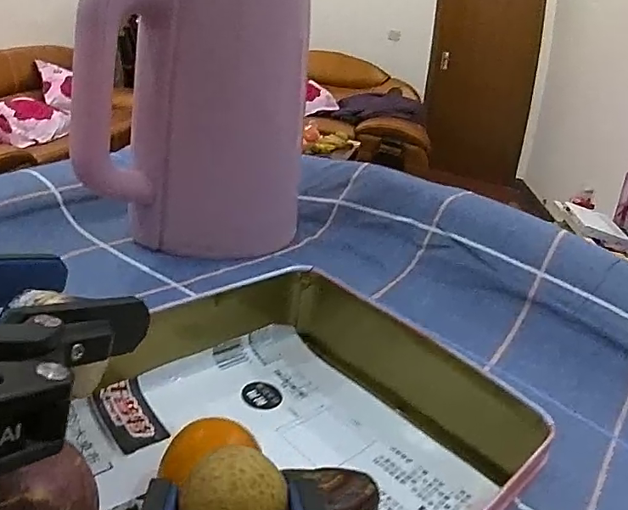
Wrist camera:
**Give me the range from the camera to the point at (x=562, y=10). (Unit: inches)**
Close to 137.4 inches.

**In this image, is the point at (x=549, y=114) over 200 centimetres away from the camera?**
Yes.

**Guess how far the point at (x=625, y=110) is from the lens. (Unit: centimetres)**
Around 240.1 centimetres.

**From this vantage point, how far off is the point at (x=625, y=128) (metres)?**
That's 2.395 metres.

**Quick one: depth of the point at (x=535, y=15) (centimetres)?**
373.8 centimetres, roughly.

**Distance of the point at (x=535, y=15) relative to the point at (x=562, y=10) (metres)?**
Roughly 0.286 metres in a straight line.

